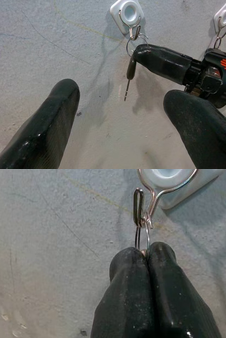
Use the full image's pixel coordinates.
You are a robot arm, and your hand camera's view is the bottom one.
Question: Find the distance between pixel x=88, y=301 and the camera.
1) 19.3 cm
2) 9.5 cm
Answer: 1)

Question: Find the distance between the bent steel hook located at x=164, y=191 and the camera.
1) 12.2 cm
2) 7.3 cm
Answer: 1)

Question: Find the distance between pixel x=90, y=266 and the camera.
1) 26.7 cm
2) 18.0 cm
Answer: 2)

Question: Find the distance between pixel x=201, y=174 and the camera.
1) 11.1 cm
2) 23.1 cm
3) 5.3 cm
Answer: 1)

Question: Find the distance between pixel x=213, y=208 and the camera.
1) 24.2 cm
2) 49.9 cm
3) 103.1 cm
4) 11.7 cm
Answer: 4)

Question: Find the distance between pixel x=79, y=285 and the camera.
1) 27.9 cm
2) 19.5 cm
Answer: 2)

